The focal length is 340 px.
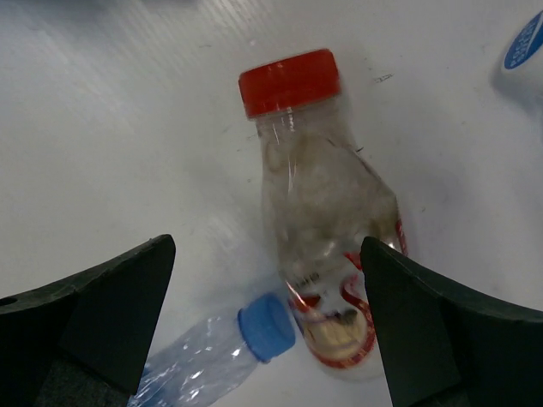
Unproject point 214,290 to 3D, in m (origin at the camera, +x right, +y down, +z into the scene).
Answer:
(-0.035, 0.053, 0.205)

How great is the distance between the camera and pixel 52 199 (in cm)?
18.7

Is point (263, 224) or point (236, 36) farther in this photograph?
point (263, 224)

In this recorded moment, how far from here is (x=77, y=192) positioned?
0.606ft

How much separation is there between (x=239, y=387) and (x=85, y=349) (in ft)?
0.597

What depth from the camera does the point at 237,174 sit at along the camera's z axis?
0.175 metres

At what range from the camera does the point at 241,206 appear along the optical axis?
0.182 metres

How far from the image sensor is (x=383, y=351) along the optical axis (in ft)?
0.380

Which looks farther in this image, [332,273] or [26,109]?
[26,109]

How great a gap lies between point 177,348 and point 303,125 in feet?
0.566

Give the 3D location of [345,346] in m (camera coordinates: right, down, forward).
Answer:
(0.033, 0.063, 0.148)

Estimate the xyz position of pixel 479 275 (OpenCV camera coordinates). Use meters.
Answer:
(0.120, 0.042, 0.190)

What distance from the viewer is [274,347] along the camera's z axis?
0.604 ft

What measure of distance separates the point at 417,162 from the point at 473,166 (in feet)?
0.094

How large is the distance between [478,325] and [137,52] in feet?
0.541

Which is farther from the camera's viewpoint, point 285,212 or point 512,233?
point 512,233

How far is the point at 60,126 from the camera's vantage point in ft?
0.560

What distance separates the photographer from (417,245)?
0.185 m

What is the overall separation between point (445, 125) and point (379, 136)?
0.104 feet

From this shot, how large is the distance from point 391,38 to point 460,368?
0.133m

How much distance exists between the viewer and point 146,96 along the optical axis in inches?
6.38
